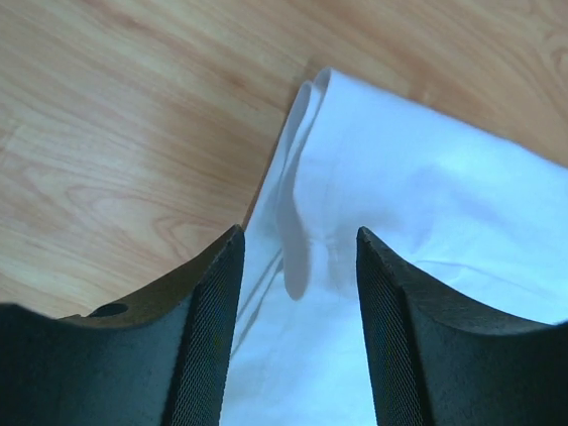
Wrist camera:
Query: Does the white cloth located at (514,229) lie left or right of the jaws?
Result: right
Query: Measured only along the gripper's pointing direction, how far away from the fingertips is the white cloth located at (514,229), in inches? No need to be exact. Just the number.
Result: 3
